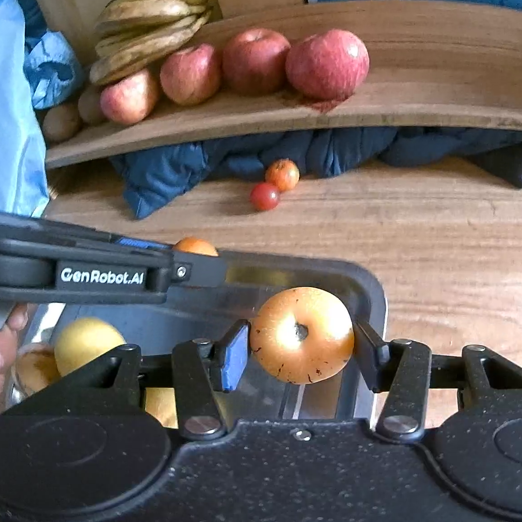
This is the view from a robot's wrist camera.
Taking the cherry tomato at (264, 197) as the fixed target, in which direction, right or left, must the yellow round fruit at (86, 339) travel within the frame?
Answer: Right.
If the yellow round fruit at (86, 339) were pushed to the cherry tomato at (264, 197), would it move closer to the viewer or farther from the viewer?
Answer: Farther.
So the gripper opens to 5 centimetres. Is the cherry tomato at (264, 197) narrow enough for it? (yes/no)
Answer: Yes.
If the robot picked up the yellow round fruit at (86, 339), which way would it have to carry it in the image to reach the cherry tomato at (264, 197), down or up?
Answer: Up.
